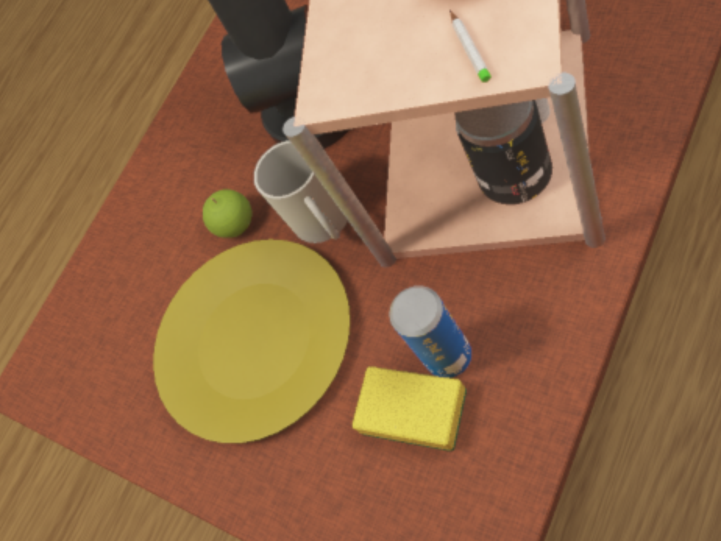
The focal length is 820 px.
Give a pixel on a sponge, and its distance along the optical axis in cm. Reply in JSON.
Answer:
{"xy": [411, 409], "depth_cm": 85.7}

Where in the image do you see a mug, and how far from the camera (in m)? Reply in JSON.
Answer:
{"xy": [301, 205], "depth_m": 0.951}

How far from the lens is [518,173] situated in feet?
2.88

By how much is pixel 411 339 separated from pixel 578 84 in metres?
0.41

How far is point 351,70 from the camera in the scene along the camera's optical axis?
0.76 metres

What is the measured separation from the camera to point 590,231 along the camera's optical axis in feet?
2.84

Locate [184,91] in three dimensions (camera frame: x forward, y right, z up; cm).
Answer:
(123.3, -26.5, 27.1)

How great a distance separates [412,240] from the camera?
96.3 cm

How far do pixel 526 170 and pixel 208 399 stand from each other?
453 millimetres

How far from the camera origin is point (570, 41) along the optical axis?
1.01 m

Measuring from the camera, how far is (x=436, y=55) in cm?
72.8

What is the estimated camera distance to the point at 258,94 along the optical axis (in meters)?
1.00

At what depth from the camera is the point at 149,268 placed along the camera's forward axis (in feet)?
3.62

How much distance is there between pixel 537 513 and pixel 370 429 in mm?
187

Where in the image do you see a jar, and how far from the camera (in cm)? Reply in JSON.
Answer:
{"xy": [506, 150], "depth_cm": 83.7}

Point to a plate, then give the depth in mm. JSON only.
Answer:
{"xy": [252, 340], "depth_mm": 993}

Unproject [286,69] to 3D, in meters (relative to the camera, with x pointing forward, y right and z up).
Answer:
(0.981, -0.089, 0.242)
